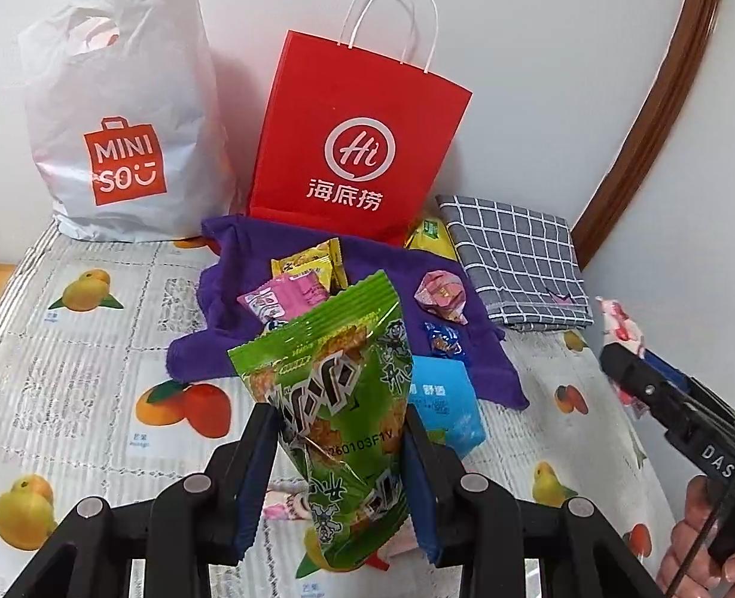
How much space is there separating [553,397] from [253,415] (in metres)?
0.467

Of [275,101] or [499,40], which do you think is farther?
[499,40]

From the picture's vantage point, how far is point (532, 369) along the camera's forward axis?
0.480 metres

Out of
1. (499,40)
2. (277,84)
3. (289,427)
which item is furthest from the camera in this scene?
(499,40)

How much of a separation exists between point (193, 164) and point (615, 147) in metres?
0.787

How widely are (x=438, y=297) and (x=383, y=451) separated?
0.343m

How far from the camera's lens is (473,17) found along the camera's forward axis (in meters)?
0.408

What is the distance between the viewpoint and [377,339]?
103 millimetres

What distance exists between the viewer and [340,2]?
0.367 m

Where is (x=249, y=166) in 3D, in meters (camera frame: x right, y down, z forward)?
(-0.170, -0.198, 0.499)

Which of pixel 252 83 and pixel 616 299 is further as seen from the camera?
pixel 616 299

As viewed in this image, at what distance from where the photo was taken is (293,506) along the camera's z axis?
22.2cm

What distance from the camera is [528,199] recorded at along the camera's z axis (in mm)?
665

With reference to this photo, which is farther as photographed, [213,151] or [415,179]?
[415,179]

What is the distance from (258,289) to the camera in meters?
0.371

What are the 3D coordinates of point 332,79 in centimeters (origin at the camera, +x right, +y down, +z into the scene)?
(-3.2, -23.7, 34.7)

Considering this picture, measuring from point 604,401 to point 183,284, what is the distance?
0.627m

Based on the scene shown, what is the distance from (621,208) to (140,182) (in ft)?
2.843

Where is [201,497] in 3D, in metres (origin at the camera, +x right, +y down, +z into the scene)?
(-0.036, 0.043, 0.066)

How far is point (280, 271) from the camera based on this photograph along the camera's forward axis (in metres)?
0.413

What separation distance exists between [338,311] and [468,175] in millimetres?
574

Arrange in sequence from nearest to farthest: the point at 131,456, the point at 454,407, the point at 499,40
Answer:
the point at 131,456
the point at 454,407
the point at 499,40

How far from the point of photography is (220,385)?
29.9cm
